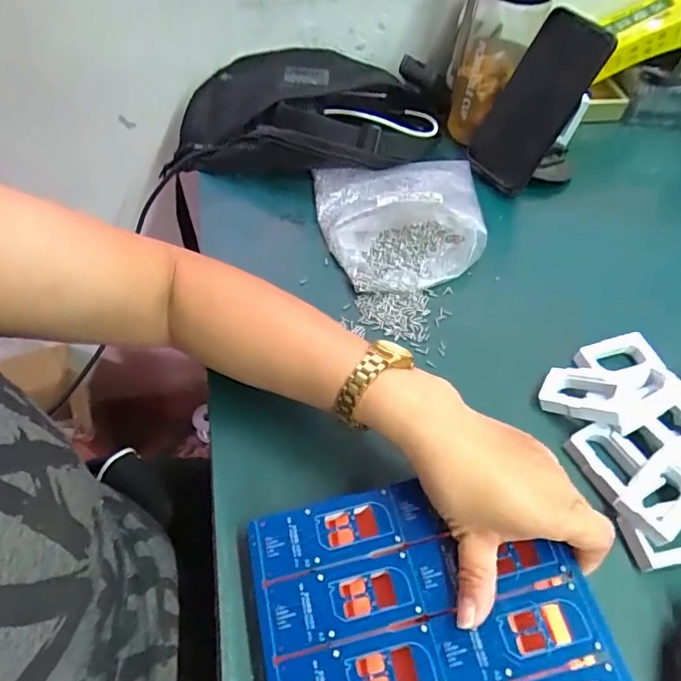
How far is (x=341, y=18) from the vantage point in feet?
1.999

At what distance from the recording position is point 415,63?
0.570 meters

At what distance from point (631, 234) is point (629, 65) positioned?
8.49 inches

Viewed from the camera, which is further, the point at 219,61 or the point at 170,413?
the point at 170,413

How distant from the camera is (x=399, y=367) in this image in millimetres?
327

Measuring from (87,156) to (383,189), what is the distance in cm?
40.5

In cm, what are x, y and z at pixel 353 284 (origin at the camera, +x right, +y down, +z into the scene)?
(1.2, -5.2, 48.4)

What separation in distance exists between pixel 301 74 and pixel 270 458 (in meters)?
0.449

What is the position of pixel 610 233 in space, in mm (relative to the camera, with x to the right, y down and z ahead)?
(381, -151, 739)

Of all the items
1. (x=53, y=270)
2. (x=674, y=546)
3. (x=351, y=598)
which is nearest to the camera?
(x=53, y=270)

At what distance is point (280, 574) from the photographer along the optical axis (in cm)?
32.2

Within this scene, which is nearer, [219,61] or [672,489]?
[672,489]

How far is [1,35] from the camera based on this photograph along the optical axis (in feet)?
1.864

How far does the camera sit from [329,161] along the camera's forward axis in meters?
0.540

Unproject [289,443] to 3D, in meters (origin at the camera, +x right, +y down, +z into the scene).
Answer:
(-0.039, 0.077, 0.394)

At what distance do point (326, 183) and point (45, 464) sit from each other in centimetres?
41.6

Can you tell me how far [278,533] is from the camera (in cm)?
33.5

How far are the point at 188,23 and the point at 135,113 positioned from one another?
0.135 meters

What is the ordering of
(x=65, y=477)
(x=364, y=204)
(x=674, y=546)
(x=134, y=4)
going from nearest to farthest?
(x=65, y=477) → (x=674, y=546) → (x=364, y=204) → (x=134, y=4)

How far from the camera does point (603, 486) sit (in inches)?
14.81

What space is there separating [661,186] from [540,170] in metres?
0.187

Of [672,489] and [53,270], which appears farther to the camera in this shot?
[672,489]

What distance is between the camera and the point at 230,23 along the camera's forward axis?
588 millimetres
